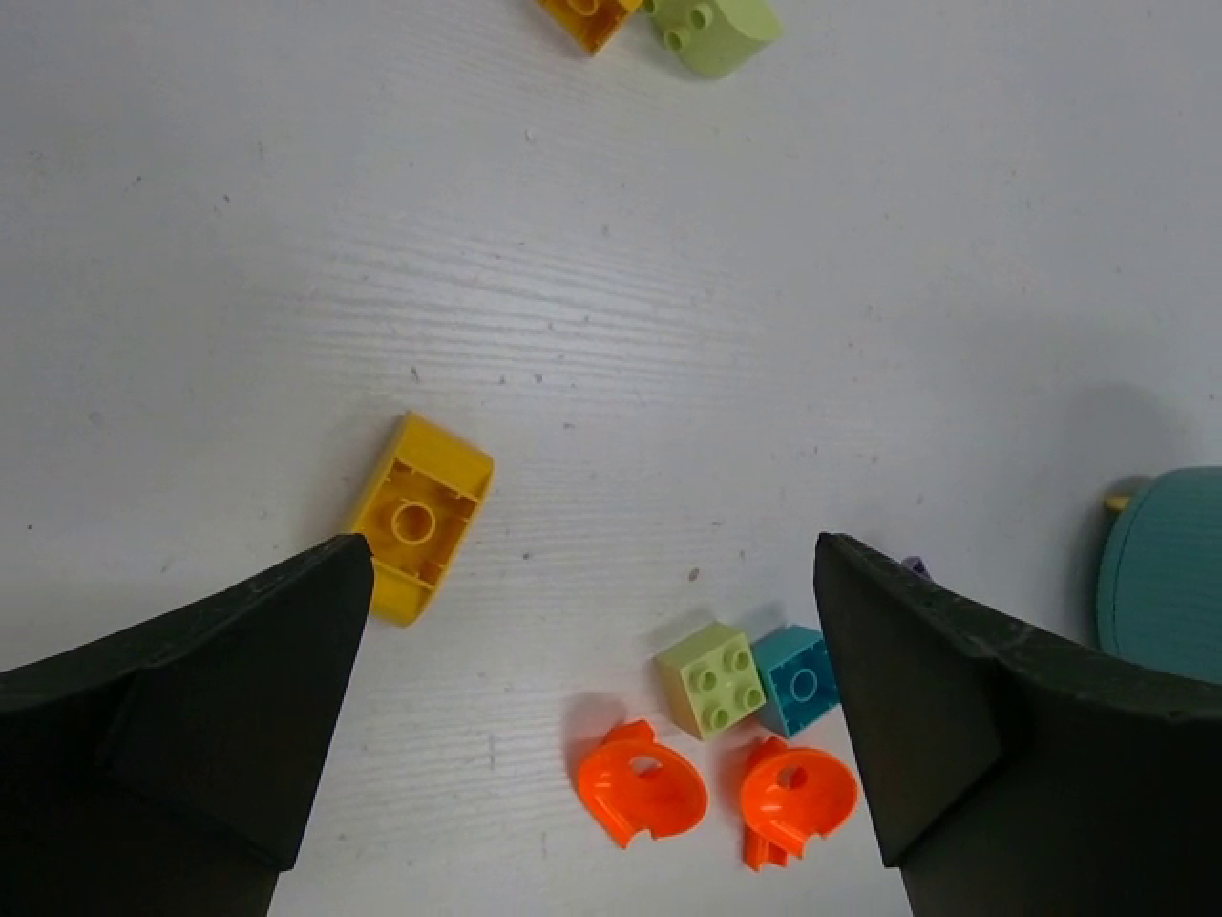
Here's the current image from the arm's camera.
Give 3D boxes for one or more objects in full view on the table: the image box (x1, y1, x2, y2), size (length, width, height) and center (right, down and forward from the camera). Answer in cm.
- orange plastic toy piece: [577, 720, 708, 848], [4.5, 3.5, 2.6], [0.9, 11.9, 26.9] cm
- light green toy block: [655, 623, 766, 739], [3.5, 3.4, 2.2], [3.6, 8.4, 28.4] cm

